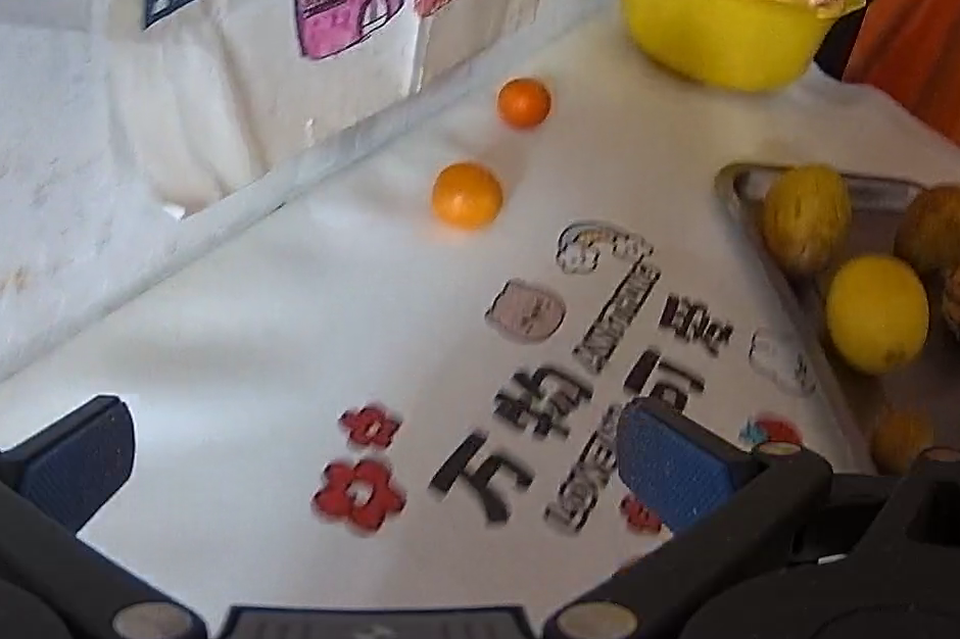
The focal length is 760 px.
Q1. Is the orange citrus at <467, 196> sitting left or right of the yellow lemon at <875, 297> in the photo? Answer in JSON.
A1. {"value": "left"}

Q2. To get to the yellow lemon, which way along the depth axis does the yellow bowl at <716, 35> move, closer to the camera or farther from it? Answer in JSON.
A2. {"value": "closer"}

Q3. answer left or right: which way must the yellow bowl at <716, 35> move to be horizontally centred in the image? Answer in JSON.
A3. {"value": "left"}

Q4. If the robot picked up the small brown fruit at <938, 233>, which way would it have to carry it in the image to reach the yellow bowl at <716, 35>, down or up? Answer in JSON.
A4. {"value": "up"}

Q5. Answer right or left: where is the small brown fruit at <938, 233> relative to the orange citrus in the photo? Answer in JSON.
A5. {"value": "right"}

